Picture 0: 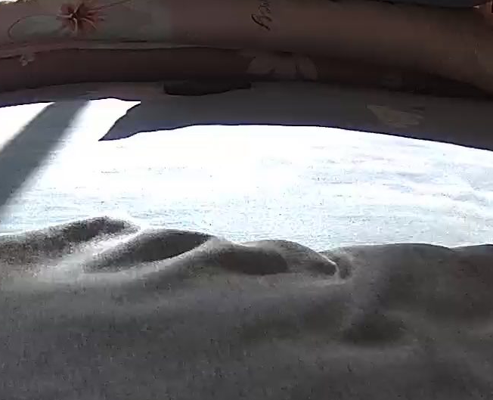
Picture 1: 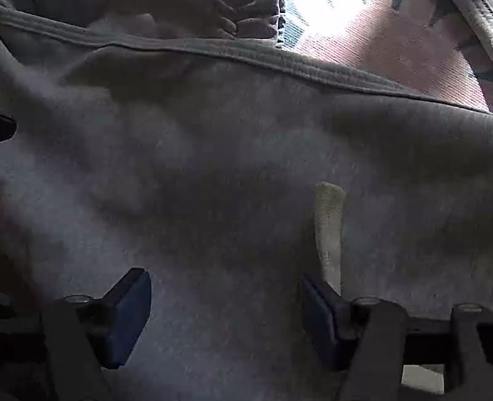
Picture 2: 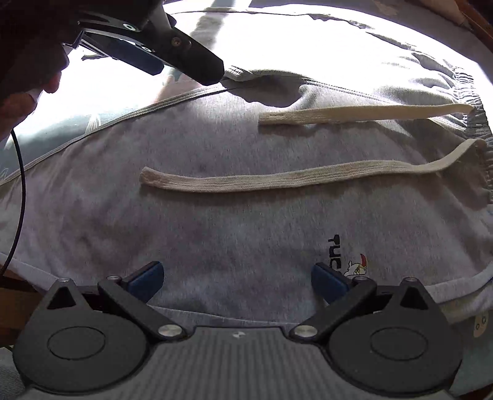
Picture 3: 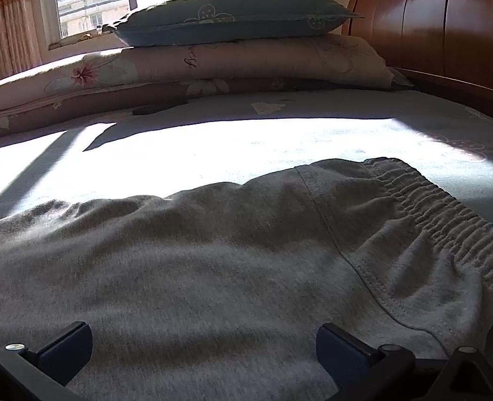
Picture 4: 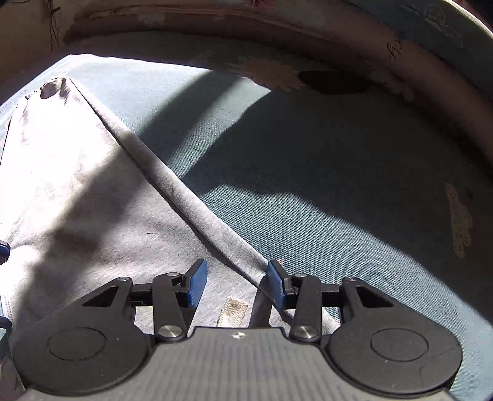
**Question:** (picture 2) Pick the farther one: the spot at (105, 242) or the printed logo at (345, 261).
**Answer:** the spot at (105, 242)

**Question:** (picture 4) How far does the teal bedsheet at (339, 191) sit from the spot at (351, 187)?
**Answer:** 16 mm

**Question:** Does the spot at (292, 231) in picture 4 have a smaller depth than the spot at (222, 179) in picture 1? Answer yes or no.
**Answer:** yes

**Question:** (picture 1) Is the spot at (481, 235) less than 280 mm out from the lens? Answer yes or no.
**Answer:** yes

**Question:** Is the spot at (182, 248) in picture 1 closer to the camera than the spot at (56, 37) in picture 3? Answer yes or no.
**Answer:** yes

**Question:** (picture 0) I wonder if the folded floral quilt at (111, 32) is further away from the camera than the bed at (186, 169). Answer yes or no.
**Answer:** yes

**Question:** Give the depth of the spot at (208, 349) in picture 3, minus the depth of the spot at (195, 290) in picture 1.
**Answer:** -82 mm

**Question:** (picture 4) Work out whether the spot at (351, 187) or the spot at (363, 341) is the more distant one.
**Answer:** the spot at (351, 187)

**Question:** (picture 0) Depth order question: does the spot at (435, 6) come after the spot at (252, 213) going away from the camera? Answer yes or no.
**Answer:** yes

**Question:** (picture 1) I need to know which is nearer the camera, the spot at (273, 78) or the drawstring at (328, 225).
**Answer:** the drawstring at (328, 225)

